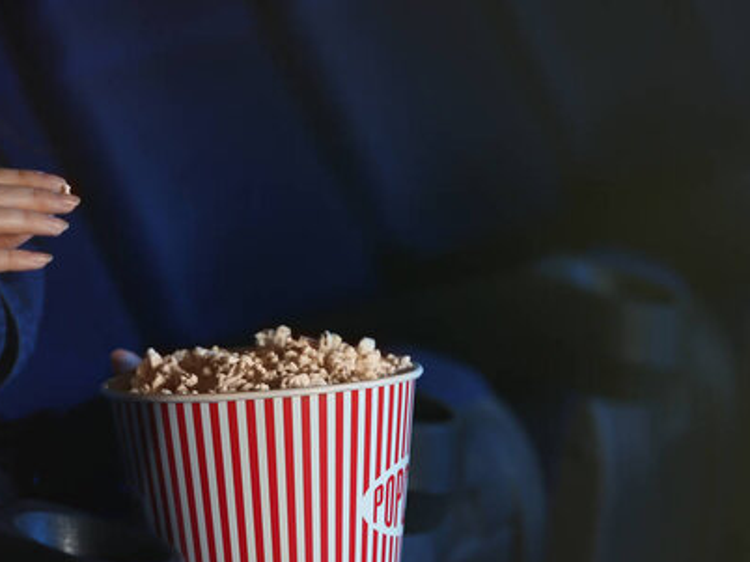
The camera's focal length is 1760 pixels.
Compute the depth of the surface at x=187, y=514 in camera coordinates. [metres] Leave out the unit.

1.074

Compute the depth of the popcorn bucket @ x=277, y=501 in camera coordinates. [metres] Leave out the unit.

1.056

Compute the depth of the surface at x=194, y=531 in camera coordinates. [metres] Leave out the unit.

1.078

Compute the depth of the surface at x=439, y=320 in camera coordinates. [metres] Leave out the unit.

1.407

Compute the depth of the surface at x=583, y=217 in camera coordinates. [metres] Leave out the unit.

1.347

